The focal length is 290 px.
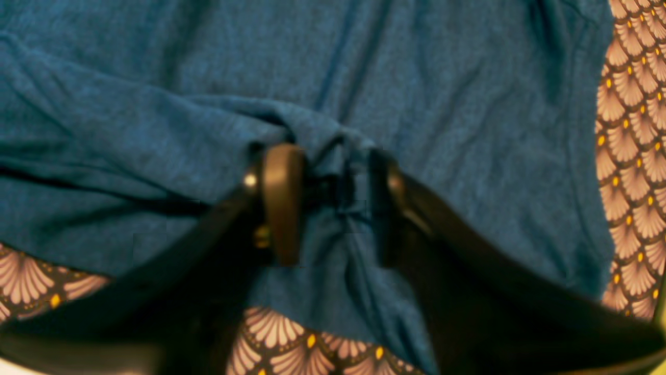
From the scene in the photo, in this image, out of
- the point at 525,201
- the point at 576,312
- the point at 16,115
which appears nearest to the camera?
the point at 576,312

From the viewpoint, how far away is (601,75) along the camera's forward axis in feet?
0.57

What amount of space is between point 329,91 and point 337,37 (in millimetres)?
29

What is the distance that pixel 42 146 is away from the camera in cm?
10.2

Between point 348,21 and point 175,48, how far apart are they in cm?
8.2

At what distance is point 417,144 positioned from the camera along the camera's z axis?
0.15 m

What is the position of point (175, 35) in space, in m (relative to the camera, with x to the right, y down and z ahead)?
(-0.065, -0.063, 0.117)

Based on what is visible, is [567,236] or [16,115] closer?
[16,115]

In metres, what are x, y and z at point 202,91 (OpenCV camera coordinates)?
(-0.056, -0.041, 0.120)

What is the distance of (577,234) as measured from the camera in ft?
0.53

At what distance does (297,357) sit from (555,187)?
0.553ft

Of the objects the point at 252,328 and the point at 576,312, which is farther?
the point at 252,328

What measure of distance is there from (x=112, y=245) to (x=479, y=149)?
178 mm

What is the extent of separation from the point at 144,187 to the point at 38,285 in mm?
64

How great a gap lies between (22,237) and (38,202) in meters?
0.01

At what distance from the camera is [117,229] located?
0.11 metres

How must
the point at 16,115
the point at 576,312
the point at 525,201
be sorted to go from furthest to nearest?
the point at 525,201
the point at 16,115
the point at 576,312

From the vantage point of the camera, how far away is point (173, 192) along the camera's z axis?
109mm

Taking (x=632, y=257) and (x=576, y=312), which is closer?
(x=576, y=312)

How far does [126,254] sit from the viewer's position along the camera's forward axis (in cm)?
10.9

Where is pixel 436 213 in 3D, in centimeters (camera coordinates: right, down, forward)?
(2.8, 0.7, 7.7)

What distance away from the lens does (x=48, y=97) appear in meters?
0.10

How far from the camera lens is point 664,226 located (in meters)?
0.19
